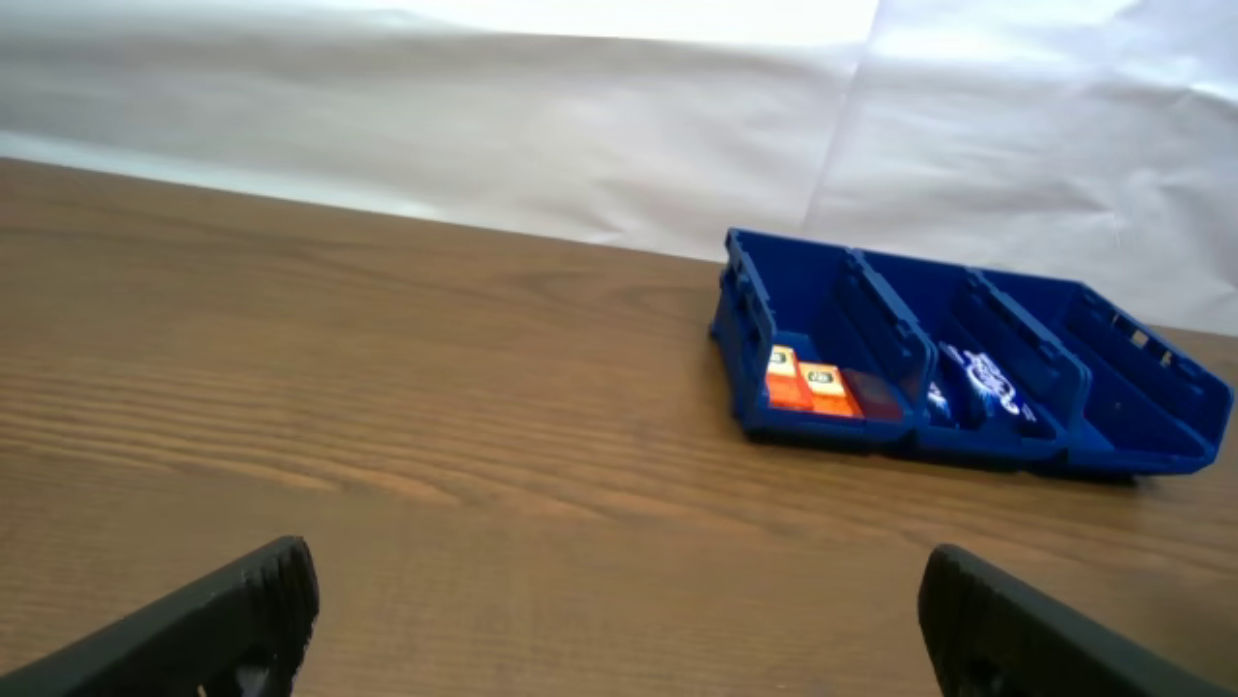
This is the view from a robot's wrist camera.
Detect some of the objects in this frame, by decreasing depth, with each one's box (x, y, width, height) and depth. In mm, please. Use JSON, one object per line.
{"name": "blue plastic bin", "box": [710, 228, 522, 246], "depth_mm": 439}
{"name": "orange box", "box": [799, 362, 64, 56], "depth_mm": 393}
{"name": "orange box", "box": [766, 345, 48, 65], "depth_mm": 391}
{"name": "blue snack package", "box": [938, 343, 101, 93], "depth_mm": 387}

